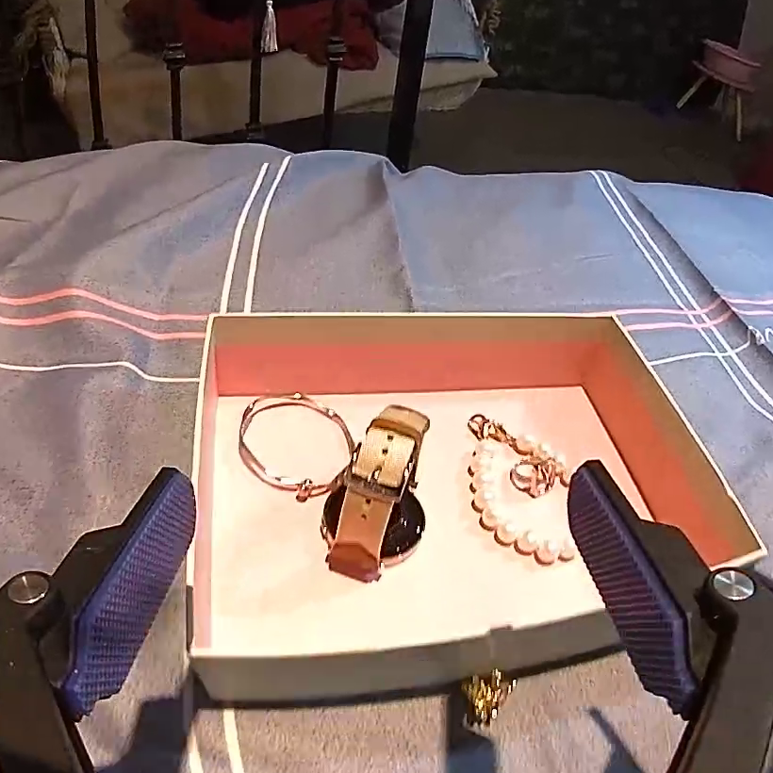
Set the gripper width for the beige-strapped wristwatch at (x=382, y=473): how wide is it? 2.0 centimeters.
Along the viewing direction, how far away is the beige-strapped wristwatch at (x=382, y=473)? 18.0 centimeters.
